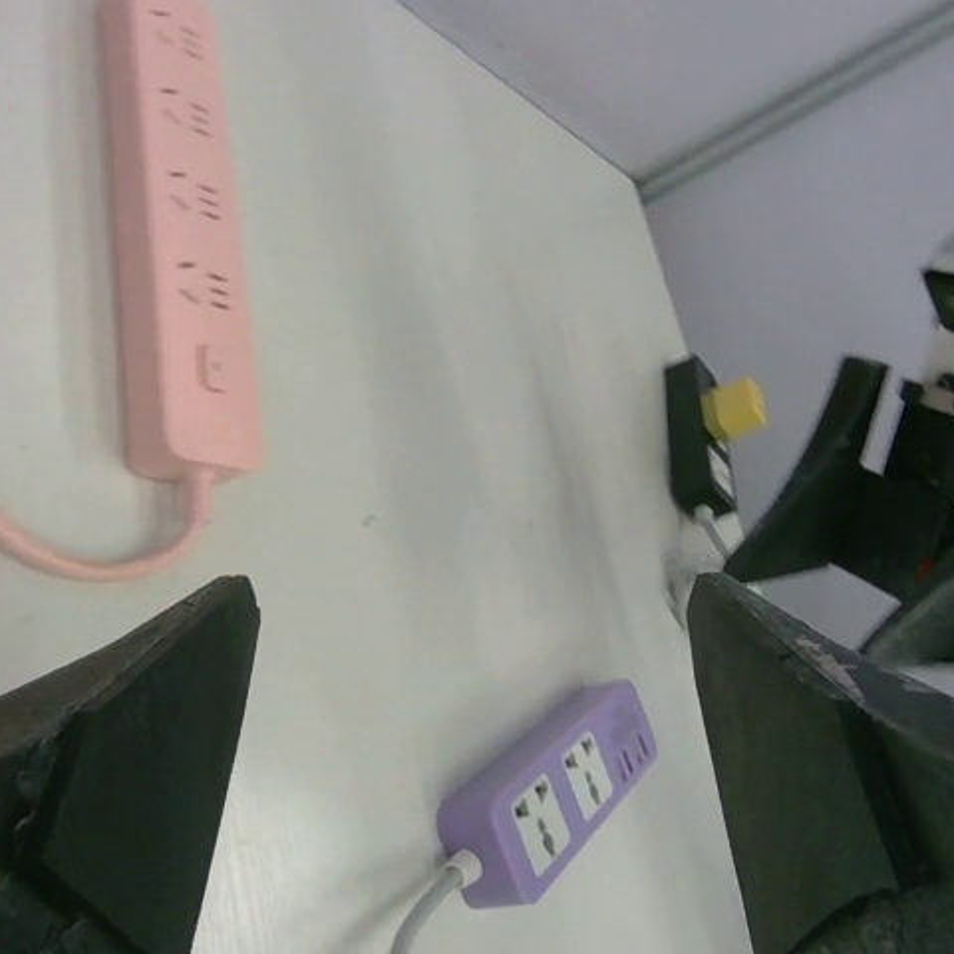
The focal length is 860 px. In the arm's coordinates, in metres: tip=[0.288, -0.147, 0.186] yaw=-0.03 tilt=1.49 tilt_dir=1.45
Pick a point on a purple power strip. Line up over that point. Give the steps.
Purple power strip: at (523, 813)
Where the gripper would land: (9, 764)
Offset right in the image: about 0.209 m
Offset up in the image: about 0.014 m (measured parallel to the ground, though from here the point appears below the landing spot)
Image right, in the arm's axes = (cos(yaw), sin(yaw)) = (cos(-0.03), sin(-0.03)) = (1.000, -0.030)
Image up, in the arm's axes = (-sin(yaw), cos(yaw)) = (0.030, 1.000)
Move = offset right * image right + offset up * image up = 0.209 * (1.000, -0.030) + 0.014 * (0.030, 1.000) = (0.209, 0.008) m
New position = tip + move = (0.288, -0.147) + (0.209, 0.008) = (0.497, -0.139) m
Distance to move = sqrt(0.209^2 + 0.008^2) = 0.209 m
Lined up before the move (within 0.02 m)? 0.209 >= 0.02, so no
